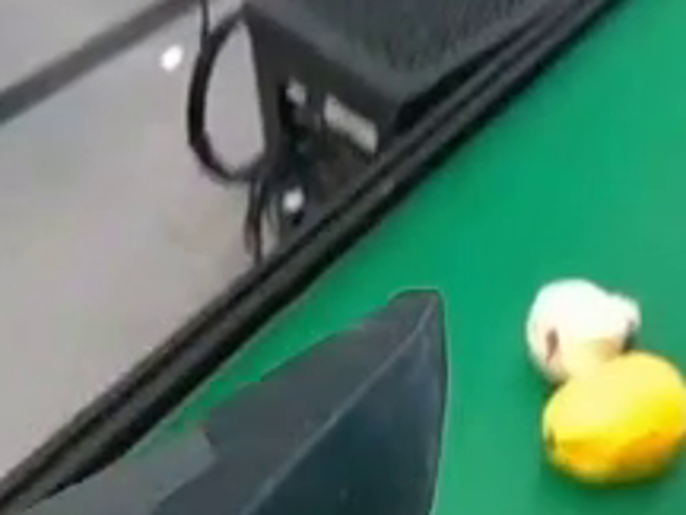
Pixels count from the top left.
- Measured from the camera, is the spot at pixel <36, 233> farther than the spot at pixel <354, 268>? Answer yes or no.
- Yes.
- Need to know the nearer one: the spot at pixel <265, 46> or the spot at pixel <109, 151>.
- The spot at pixel <265, 46>.
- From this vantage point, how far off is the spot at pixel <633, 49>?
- 25.6 inches.
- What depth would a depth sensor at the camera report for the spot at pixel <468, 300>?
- 20.6 inches.
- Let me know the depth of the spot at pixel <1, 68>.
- 79.1 inches.
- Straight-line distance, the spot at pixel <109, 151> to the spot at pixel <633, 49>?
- 51.8 inches.
